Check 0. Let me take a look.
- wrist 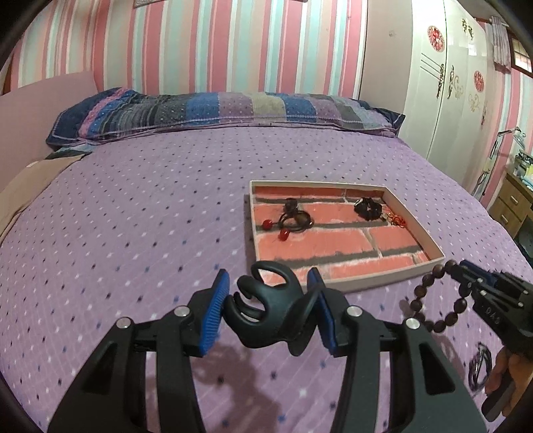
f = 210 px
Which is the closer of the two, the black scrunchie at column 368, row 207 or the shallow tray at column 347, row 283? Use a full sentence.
Between the black scrunchie at column 368, row 207 and the shallow tray at column 347, row 283, the one more in the foreground is the shallow tray.
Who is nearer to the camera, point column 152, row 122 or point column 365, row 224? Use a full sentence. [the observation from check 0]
Measured from the camera, the closer of point column 152, row 122 and point column 365, row 224 is point column 365, row 224.
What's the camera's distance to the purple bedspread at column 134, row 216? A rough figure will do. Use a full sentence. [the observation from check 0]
The distance between the lens and the purple bedspread at column 134, row 216 is 348 millimeters.
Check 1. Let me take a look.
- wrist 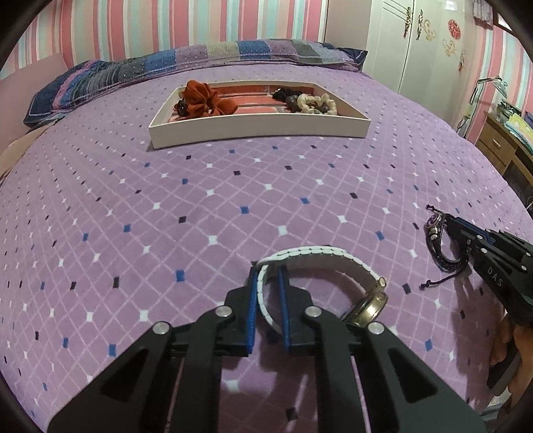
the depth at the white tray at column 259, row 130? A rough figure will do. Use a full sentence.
The z-distance from the camera to the white tray at column 259, row 130 is 259 millimeters.
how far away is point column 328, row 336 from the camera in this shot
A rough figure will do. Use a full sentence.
In camera coordinates, point column 328, row 336 has a depth of 60 millimeters.
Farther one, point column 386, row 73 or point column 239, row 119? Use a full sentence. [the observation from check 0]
Between point column 386, row 73 and point column 239, row 119, the one lying at greater depth is point column 386, row 73.
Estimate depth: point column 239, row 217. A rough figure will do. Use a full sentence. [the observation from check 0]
Measured from the camera, point column 239, row 217 is 359 millimeters away.
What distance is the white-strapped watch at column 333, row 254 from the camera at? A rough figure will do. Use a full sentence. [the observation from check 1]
The distance between the lens and the white-strapped watch at column 333, row 254 is 121 millimeters.
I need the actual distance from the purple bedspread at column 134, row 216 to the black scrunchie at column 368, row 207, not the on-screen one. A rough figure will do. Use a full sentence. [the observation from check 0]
From the purple bedspread at column 134, row 216 to the black scrunchie at column 368, row 207 it is 479 millimeters.
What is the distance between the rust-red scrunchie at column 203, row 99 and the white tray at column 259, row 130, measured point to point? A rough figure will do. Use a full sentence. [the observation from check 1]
The rust-red scrunchie at column 203, row 99 and the white tray at column 259, row 130 are 95 millimeters apart.
